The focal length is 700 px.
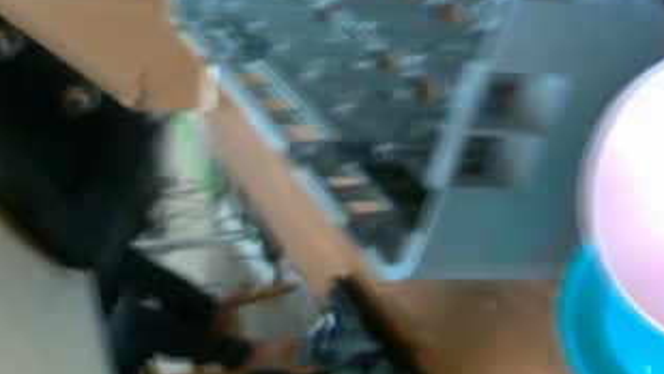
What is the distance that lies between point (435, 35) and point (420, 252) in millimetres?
188

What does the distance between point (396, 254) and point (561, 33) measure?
13.9cm

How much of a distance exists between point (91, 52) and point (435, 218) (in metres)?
0.606

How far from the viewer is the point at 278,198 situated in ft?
2.427

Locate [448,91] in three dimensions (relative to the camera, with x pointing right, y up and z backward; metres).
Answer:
(0.074, 0.063, -0.490)

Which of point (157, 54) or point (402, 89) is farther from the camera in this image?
point (157, 54)

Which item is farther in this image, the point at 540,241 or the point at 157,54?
the point at 157,54

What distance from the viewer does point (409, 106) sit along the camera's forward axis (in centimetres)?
51.2

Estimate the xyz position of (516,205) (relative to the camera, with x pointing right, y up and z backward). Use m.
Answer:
(0.094, -0.010, -0.388)

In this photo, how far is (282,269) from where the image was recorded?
2.415 feet

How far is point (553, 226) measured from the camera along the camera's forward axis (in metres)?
0.405

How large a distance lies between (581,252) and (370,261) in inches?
4.32

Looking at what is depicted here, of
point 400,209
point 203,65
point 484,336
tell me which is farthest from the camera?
point 203,65

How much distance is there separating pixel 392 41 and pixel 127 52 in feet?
1.429

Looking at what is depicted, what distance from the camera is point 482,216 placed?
38.3 centimetres

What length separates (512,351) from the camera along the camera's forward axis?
461 millimetres

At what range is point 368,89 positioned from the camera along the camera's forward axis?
55.1 centimetres

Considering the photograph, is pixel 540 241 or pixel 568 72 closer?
pixel 568 72

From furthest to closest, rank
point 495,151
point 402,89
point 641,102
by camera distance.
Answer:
point 402,89, point 495,151, point 641,102

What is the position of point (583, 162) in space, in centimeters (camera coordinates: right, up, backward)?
(12.6, 1.2, -38.9)

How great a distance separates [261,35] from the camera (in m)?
0.667

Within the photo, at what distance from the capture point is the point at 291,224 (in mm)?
716

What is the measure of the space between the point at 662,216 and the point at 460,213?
0.088 meters
